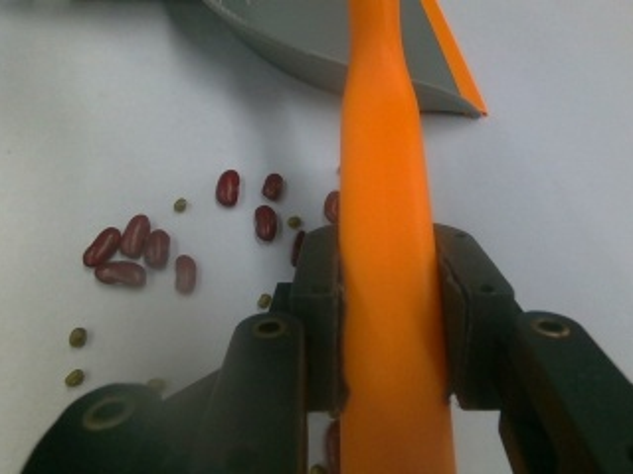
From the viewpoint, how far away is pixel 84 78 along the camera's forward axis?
0.20m

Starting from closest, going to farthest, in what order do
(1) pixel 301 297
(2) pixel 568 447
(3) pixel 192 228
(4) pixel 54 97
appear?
(2) pixel 568 447 → (1) pixel 301 297 → (3) pixel 192 228 → (4) pixel 54 97

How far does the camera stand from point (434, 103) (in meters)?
0.20

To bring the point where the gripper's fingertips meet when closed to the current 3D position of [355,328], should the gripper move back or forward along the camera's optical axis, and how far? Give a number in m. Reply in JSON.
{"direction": "back", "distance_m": 0.030}

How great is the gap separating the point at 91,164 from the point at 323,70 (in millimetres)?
104

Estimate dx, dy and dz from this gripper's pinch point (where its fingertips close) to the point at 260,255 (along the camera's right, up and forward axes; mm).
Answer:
(-38, -1, 52)

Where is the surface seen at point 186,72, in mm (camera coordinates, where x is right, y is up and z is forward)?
(-61, 78, 207)

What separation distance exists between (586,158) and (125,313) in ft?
0.73

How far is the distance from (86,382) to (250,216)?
78 millimetres

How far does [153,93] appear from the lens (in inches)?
7.80

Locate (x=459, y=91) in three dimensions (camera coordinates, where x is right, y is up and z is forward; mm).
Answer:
(74, 75, 216)

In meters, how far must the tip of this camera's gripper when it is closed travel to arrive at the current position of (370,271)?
0.03

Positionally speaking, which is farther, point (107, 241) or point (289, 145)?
point (289, 145)

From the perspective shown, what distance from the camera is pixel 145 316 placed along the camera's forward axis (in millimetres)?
148

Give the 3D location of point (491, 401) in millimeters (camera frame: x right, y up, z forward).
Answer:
(32, -30, 75)

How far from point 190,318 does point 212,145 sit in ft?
0.25

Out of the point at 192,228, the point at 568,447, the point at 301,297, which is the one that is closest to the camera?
the point at 568,447

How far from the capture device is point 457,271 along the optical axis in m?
0.08

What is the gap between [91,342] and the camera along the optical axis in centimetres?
14.2

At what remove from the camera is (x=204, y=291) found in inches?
6.09

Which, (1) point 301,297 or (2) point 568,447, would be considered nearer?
(2) point 568,447

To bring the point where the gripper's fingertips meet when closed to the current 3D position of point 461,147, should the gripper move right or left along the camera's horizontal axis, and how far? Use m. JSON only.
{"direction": "right", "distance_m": 0.054}

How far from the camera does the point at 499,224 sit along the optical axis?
0.605ft

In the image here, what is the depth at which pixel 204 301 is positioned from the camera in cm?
15.3

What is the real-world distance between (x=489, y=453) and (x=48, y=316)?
150mm

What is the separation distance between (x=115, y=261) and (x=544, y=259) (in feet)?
0.56

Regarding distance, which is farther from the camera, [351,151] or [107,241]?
[107,241]
